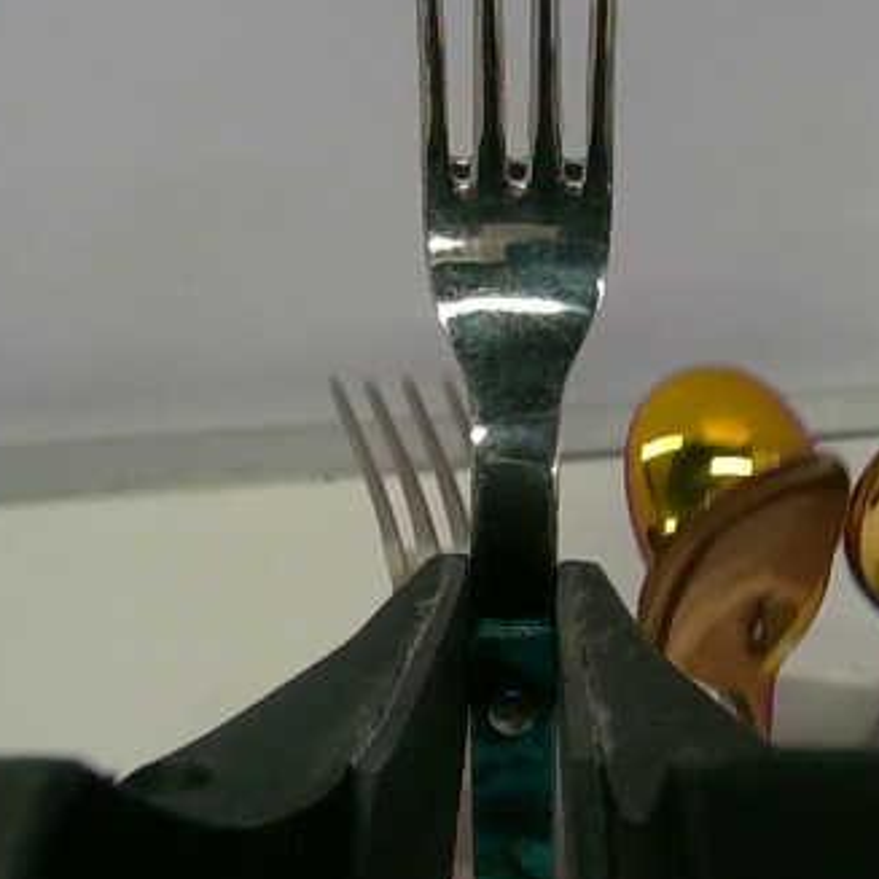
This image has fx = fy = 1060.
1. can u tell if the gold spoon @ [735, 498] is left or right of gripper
Looks like right.
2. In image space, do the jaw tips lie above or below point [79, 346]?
In the 2D image, the jaw tips are below point [79, 346].
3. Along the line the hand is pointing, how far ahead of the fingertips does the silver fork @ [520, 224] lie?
Approx. 2.5 cm.
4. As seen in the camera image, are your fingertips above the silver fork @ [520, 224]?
No.
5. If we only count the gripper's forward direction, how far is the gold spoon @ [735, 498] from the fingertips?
1.1 cm ahead.
